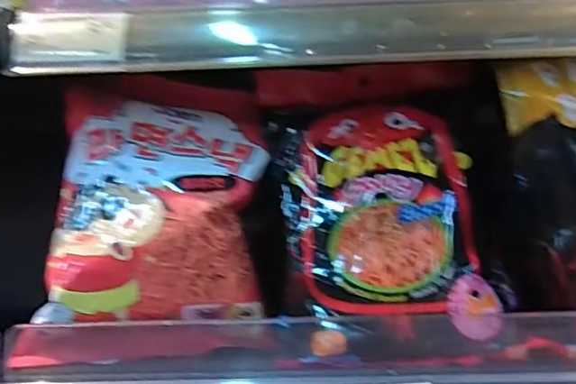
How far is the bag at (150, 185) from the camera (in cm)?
35.0
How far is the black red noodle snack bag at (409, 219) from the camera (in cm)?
33.6
